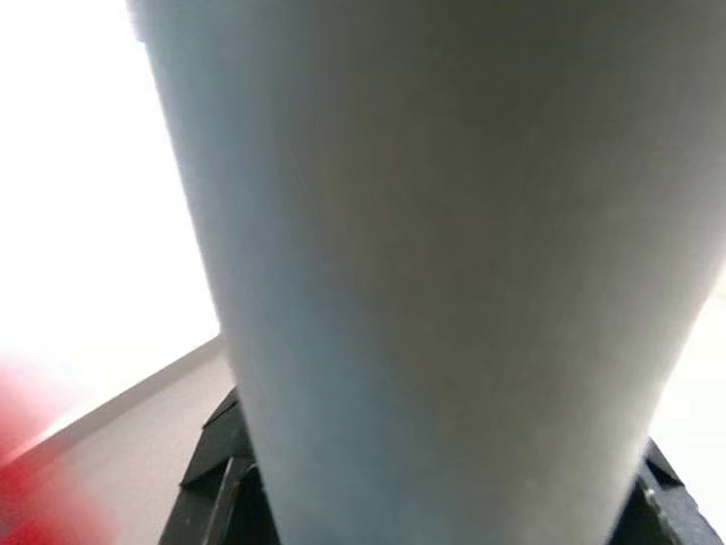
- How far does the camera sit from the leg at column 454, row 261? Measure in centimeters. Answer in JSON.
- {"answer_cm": 6.5}
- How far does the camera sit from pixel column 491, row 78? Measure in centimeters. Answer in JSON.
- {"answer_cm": 6.1}
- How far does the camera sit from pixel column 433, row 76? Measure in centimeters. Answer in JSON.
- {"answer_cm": 6.1}
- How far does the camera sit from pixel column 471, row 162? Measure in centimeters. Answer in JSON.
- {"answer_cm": 6.2}
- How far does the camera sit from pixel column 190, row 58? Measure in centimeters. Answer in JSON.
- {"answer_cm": 6.9}
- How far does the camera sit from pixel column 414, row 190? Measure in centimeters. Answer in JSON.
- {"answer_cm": 6.3}
